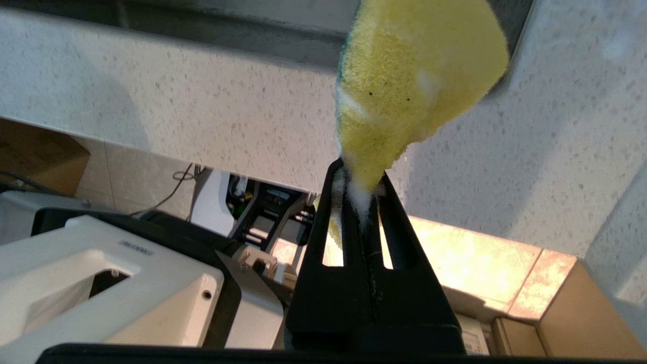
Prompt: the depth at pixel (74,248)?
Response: Roughly 332 mm.

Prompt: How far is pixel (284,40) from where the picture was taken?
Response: I'd estimate 403 mm.

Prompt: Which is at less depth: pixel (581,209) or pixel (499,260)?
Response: It looks like pixel (581,209) is nearer.

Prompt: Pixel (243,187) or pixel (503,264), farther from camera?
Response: Pixel (503,264) is deeper.

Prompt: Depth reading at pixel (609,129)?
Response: 210 mm.

